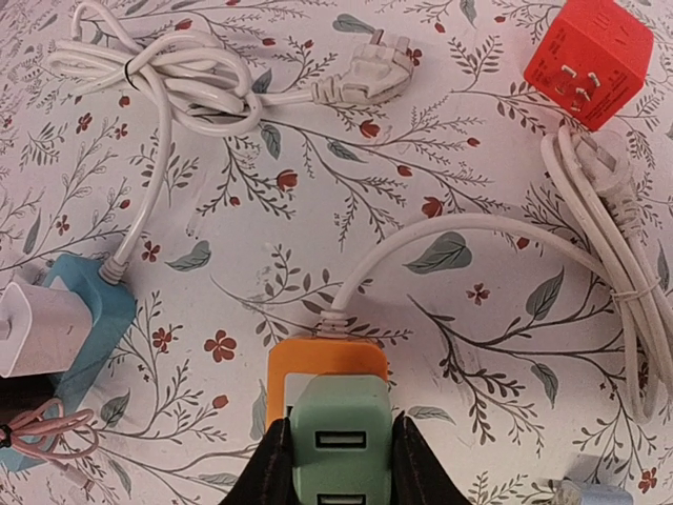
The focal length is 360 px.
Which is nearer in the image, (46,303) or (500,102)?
(46,303)

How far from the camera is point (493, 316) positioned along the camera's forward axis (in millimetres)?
165

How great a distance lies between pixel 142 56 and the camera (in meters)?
0.163

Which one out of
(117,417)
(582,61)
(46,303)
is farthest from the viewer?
(117,417)

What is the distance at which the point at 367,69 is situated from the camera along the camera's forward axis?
16.9 cm

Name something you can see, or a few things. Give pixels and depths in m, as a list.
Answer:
- green plug (341, 426): 0.081 m

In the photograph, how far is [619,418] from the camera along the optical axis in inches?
5.77

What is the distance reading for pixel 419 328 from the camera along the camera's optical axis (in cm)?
16.7

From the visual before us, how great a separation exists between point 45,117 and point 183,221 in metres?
0.188

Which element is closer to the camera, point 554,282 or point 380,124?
point 554,282

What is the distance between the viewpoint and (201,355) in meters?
0.172

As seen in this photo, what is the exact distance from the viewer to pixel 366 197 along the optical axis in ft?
0.596

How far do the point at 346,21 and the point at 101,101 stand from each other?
187 mm

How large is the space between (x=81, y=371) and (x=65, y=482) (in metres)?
0.102

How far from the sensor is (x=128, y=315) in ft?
0.568

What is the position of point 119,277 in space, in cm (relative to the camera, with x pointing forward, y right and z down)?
(17.4, -12.1, 1.5)

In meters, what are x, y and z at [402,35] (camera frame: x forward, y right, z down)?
(0.202, 0.042, -0.139)

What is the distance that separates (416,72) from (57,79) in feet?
0.991
